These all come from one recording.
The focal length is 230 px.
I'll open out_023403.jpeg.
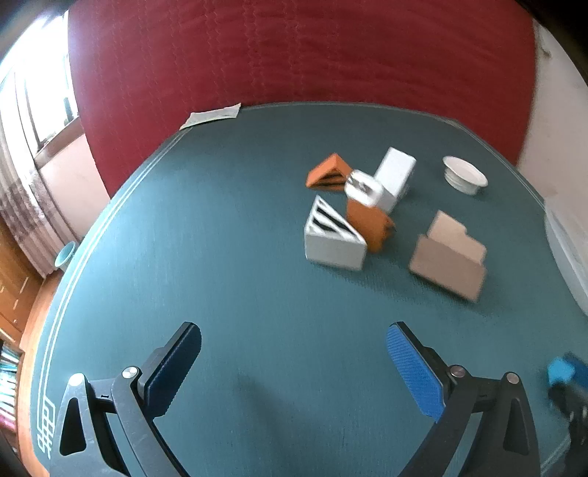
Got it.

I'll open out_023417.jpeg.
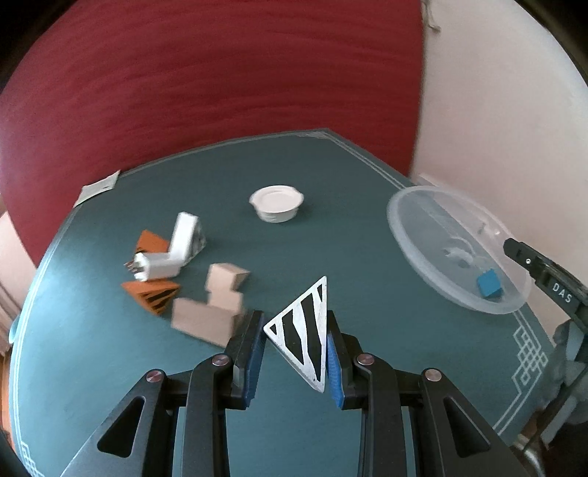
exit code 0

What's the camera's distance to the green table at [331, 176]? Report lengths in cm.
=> Estimated at 38.8 cm.
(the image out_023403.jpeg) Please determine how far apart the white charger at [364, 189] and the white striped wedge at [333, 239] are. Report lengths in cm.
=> Roughly 5.5 cm in a straight line.
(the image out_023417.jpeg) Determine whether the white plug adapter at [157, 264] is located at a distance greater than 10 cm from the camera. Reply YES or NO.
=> YES
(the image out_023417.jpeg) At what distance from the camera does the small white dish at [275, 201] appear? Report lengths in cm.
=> Approximately 29.6 cm.
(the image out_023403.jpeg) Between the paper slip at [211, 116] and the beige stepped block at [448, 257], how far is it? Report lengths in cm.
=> About 62.8 cm, straight-line.
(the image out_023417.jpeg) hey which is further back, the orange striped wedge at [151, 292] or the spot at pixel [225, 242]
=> Probably the spot at pixel [225, 242].
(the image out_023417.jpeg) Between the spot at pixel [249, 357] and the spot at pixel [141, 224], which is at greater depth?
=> The farther one is the spot at pixel [141, 224].
